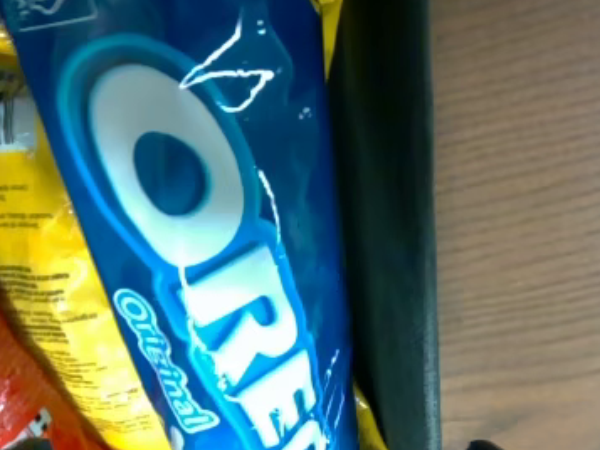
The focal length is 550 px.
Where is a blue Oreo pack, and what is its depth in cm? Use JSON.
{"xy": [172, 56], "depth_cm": 7.0}
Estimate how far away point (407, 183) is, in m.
0.084
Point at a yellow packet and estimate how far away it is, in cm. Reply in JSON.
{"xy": [19, 230], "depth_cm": 12.1}
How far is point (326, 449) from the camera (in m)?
0.108
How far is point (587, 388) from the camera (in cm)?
21.4
